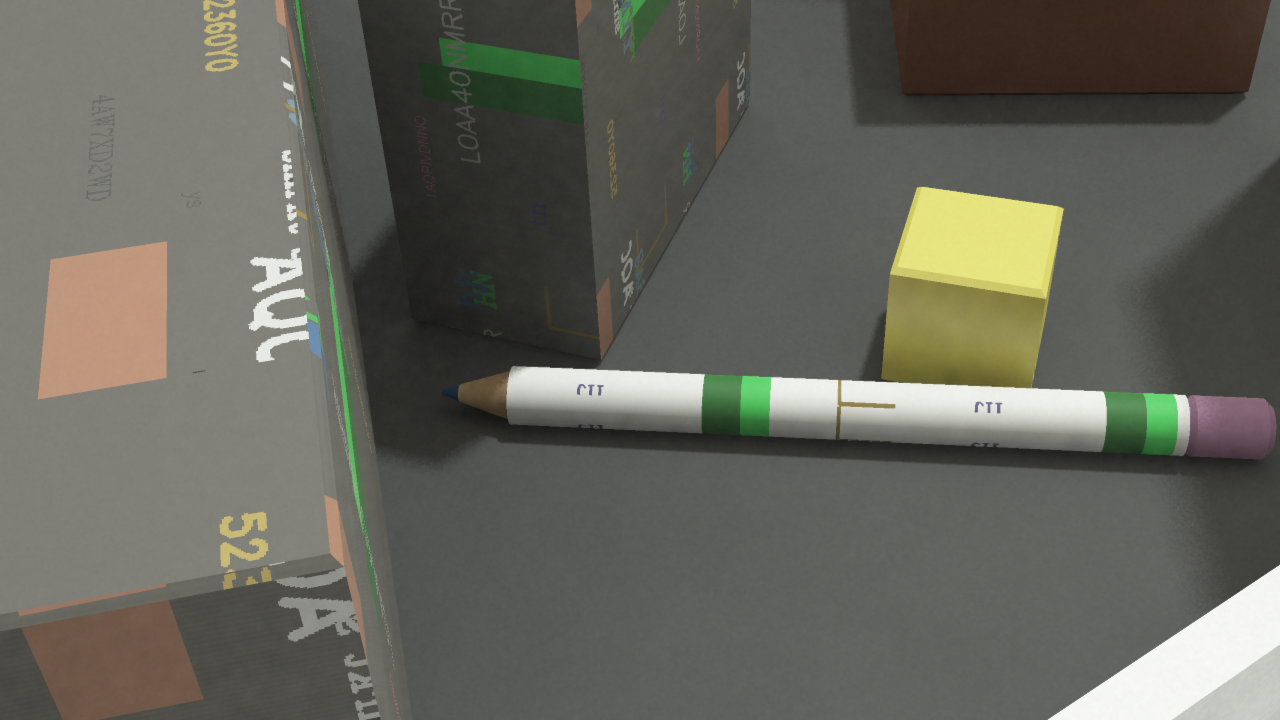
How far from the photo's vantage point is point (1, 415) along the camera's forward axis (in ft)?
0.417

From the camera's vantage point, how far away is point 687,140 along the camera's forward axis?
254mm

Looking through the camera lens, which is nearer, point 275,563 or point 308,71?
point 275,563

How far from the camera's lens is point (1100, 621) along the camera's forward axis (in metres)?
0.197

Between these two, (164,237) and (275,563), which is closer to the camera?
(275,563)

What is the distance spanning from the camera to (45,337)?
13.4cm

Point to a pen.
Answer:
(878, 411)

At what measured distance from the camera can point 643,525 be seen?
0.212 m

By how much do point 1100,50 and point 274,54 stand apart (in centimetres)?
16.2

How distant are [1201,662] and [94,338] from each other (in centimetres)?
11.0

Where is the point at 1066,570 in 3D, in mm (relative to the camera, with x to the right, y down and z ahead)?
(54, 26, 203)

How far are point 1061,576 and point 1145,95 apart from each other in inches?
4.53

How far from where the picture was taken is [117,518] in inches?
4.65

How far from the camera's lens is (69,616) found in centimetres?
11.2

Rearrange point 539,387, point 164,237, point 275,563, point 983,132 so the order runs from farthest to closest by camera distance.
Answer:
point 983,132 → point 539,387 → point 164,237 → point 275,563

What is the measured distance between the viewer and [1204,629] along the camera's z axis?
165 mm

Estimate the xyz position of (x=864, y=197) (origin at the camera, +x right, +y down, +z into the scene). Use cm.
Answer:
(3.7, -2.7, 26.4)

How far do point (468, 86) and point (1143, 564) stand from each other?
0.106m
